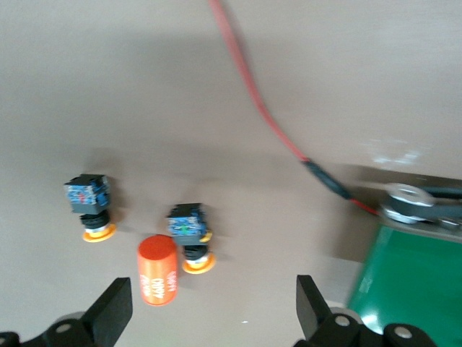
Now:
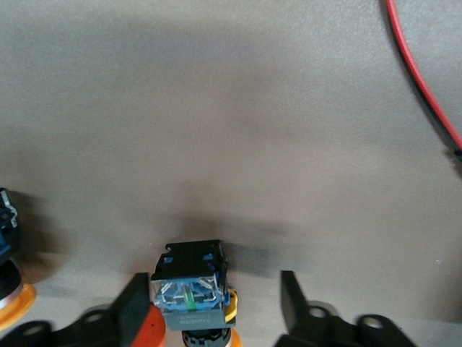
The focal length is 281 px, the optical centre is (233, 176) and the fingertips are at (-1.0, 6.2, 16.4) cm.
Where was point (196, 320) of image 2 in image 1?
[187, 239]
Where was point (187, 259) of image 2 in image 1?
[184, 210]
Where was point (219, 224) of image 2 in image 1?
[201, 194]
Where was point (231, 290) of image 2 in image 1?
[209, 230]
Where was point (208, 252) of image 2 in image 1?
[194, 207]
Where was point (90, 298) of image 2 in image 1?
[141, 233]
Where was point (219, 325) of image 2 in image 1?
[198, 243]
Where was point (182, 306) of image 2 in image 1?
[180, 232]
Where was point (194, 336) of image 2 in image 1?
[187, 249]
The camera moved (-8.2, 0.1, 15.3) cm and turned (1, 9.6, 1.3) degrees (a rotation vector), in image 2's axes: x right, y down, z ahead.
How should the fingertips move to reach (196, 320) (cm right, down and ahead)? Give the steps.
In image 1: (187, 239)
Lens distortion: small
Corrected for the turn = (187, 239) rotated by (-1, -9.6, -1.3) degrees = (138, 249)
Disparity in y = 249 − 320 = -71 px
Pixels from centre = 249 − 176 = 73 px
Depth = (focal length × move down − pixels from centre × move ahead) ÷ disparity = (281 × 0.1 − 73 × 15.3) ÷ (-71) = (28.1 − 1116.9) ÷ (-71) = -1088.8 ÷ (-71) = 15.3 cm
Right of the camera = (x − centre x) × depth ÷ focal length = (196 − 233) × 15.3 ÷ 281 = -2.0 cm
Down from the camera = (y − centre y) × depth ÷ focal length = (320 − 176) × 15.3 ÷ 281 = 7.8 cm
Offset = (right, down, depth) − fingertips = (-2.0, 7.8, 15.3) − (-1.0, 6.2, 16.4) = (-1.0, 1.6, -1.1) cm
Is that point where the fingertips would close? maybe
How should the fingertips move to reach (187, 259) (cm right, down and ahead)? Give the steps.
In image 1: (184, 210)
Lens distortion: small
Corrected for the turn = (184, 210) rotated by (-1, -9.6, -1.3) degrees = (134, 218)
Disparity in x = 134 − 187 = -53 px
Pixels from centre = 134 − 233 = -99 px
Depth = (focal length × move right − pixels from centre × move ahead) ÷ disparity = (281 × (-8.2) − (-99) × 15.3) ÷ (-53) = (-2304.2 − (-1514.7)) ÷ (-53) = -789.5 ÷ (-53) = 14.9 cm
Right of the camera = (x − centre x) × depth ÷ focal length = (187 − 233) × 14.9 ÷ 281 = -2.4 cm
Down from the camera = (y − centre y) × depth ÷ focal length = (259 − 176) × 14.9 ÷ 281 = 4.4 cm
Offset = (right, down, depth) − fingertips = (-2.4, 4.4, 14.9) − (-1.0, 6.2, 16.4) = (-1.4, -1.8, -1.5) cm
Is that point where the fingertips would close? no
